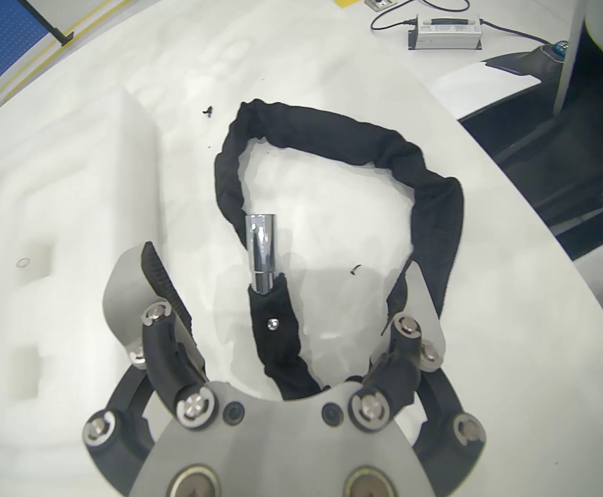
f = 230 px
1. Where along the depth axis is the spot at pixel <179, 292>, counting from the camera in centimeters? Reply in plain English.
The spot at pixel <179, 292> has a depth from the camera of 17.7cm.
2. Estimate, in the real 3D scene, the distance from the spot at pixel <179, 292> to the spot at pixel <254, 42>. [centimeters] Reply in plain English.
Measured in 3D, the distance from the spot at pixel <179, 292> to the spot at pixel <254, 42> is 29.2cm.
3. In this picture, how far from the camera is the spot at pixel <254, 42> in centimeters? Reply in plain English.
The range from the camera to the spot at pixel <254, 42> is 25.8cm.
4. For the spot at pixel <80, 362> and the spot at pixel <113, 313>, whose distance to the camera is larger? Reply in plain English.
Of the spot at pixel <80, 362> and the spot at pixel <113, 313>, the one sitting further away is the spot at pixel <80, 362>.
